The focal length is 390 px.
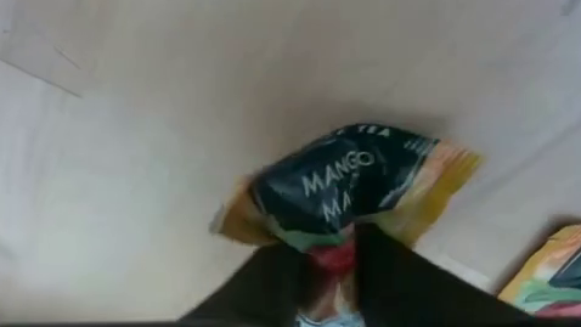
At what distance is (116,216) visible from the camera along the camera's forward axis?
76mm

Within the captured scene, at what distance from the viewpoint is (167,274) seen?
0.09 metres

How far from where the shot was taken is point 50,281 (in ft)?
0.29

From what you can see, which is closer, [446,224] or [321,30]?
[321,30]

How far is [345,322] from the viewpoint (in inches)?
3.85

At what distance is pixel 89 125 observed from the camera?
69 millimetres

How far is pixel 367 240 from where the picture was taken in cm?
8.9

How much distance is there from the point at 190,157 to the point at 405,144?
0.04 metres

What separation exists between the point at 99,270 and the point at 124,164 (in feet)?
0.11

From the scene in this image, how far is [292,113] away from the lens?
0.224 feet

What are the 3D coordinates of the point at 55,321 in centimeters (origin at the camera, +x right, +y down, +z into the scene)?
(-6.2, 4.1, 10.1)

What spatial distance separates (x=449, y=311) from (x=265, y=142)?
0.04m

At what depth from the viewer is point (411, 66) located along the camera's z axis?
6.4 centimetres

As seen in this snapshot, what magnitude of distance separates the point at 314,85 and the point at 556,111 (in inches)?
1.71

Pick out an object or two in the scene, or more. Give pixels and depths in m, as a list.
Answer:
- tea sachet (349, 185): 0.076 m

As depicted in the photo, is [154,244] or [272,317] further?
[154,244]

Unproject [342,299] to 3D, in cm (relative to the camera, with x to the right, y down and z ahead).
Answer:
(1.2, 3.2, 9.3)
